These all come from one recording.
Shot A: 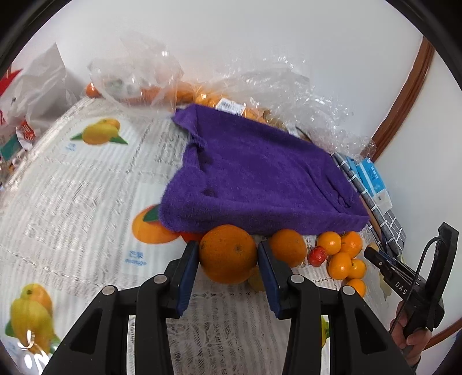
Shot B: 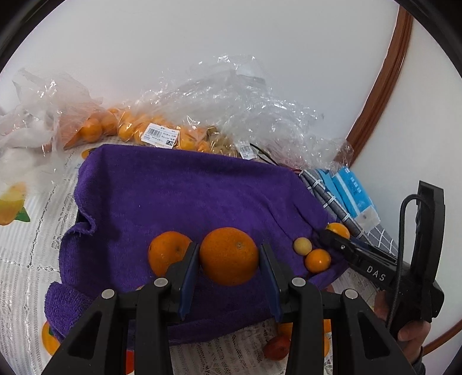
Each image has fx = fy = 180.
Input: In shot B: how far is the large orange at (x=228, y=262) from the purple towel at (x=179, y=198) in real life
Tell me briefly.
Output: Looks like 13.2 centimetres.
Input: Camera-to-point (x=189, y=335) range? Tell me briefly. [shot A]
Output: 9.9 centimetres, roughly.
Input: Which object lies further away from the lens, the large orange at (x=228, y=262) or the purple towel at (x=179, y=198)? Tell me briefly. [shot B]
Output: The purple towel is farther.
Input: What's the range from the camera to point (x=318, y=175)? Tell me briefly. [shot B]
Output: Point (x=318, y=175) sits about 34.5 centimetres away.
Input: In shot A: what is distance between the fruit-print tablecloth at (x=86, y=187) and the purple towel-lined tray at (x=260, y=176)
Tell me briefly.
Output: ~21.8 centimetres
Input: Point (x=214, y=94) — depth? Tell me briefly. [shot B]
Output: 33.9 centimetres, roughly.
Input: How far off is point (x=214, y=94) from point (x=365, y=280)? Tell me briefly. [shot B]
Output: I get 46.7 centimetres.
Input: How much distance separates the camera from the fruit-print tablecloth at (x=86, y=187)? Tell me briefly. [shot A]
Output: It's 13.6 centimetres away.
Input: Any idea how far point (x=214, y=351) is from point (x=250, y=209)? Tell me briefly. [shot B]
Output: My estimate is 18.4 centimetres.
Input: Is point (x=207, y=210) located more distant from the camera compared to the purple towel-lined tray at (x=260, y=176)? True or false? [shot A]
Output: false
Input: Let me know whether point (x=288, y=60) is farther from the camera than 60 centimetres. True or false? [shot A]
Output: false
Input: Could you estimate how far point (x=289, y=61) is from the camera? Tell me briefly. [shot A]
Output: 34.3 centimetres from the camera.
